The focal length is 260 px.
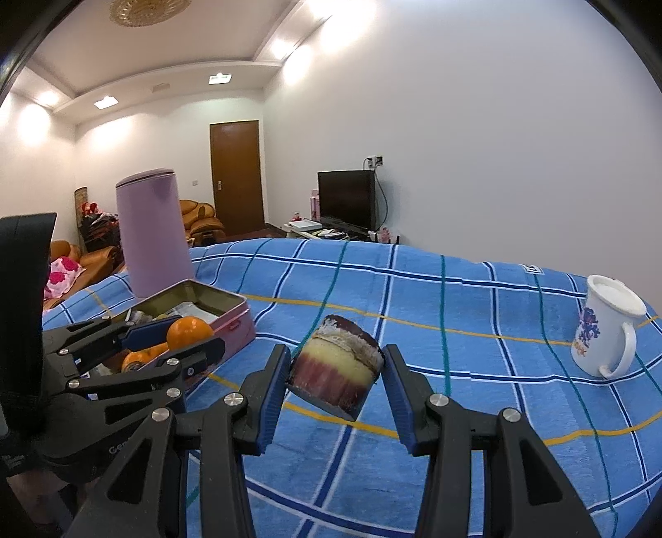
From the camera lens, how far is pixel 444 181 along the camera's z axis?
128.7 cm

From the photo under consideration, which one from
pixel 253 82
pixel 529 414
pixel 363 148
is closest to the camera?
pixel 529 414

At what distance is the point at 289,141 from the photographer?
2.926m

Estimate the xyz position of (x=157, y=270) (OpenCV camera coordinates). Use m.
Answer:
(-0.302, -0.026, 0.359)

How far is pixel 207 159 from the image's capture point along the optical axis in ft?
11.507

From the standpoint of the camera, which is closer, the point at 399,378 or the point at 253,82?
the point at 399,378

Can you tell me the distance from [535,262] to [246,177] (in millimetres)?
4293

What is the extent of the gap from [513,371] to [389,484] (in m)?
0.174

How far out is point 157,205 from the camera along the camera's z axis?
1.079 ft

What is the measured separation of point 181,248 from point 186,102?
451.7cm

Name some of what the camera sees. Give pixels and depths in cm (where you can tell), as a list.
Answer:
- dark television (346, 200): 195.1 cm
- white mug (608, 327)
- brown door (237, 176): 386.3 cm

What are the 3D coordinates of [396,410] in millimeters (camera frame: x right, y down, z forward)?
(23, 46, 83)

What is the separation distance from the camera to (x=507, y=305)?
11.21 inches

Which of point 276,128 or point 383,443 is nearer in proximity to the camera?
point 383,443

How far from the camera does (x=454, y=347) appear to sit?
254mm

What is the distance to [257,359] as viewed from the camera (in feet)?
0.818

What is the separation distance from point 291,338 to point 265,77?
4524 millimetres

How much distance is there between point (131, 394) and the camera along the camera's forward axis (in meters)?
0.087
